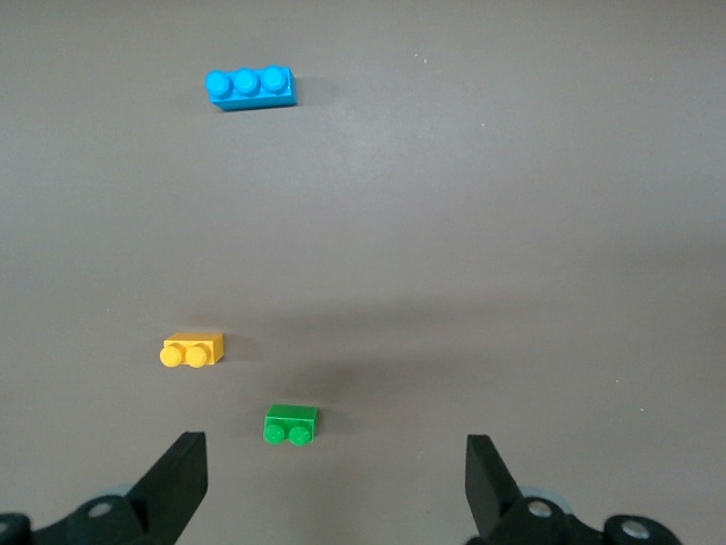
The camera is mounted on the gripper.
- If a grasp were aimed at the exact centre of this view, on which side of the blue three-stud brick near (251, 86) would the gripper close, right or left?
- right
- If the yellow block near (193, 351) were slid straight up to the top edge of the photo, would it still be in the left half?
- yes
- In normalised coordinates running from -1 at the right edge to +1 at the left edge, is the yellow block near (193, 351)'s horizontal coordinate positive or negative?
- positive
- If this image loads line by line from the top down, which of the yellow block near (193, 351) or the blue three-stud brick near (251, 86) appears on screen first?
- the blue three-stud brick
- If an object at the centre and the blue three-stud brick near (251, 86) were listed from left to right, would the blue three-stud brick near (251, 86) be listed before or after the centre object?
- before
